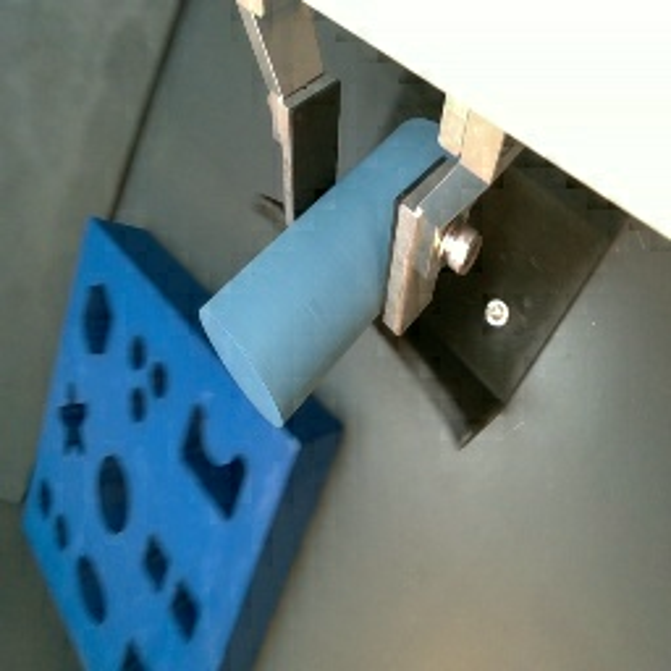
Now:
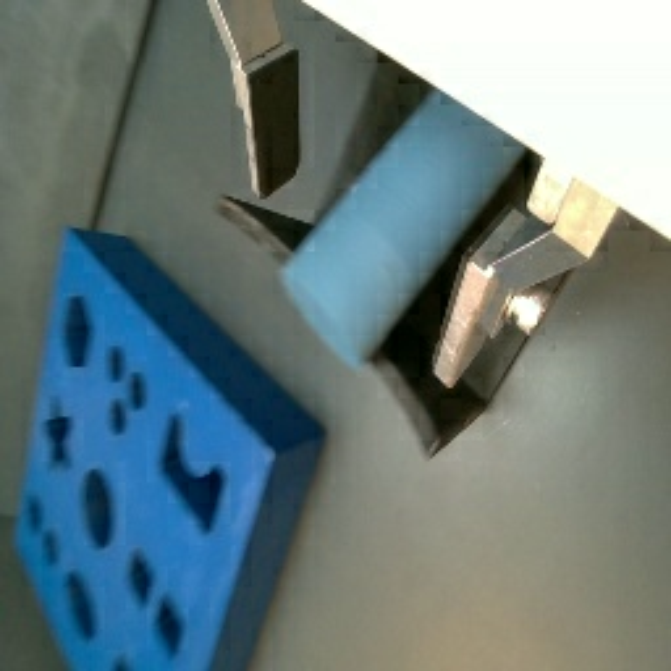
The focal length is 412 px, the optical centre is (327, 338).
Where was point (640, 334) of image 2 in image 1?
[651, 345]
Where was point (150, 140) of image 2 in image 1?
[173, 137]
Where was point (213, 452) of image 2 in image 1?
[237, 441]
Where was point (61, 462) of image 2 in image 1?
[76, 447]
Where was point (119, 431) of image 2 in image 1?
[139, 418]
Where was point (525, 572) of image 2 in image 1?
[536, 566]
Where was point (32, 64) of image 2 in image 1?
[61, 57]
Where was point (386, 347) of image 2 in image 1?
[415, 347]
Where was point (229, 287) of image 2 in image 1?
hidden
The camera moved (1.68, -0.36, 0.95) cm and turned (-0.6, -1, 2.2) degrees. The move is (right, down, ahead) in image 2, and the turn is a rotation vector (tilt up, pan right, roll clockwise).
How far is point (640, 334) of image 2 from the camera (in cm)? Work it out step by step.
In image 1: (651, 345)
Lens distortion: small
Without the rotation = (651, 345) rotated by (0.6, 1, -2.2) degrees = (663, 328)
Shift in x = 663 − 640 = 23 px
Pixels from centre = 663 − 327 = 336 px
Depth = (focal length × move right − pixels from centre × move ahead) / shift = (412 × 1.68 − 336 × 0.95) / 23 = (692.16 − 319.2) / 23 = 372.96 / 23 = 16.2 cm
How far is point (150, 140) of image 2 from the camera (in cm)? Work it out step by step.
In image 1: (173, 137)
Lens distortion: small, but non-square pixels can throw off triangulation
Estimated depth ≈ 32.7 cm
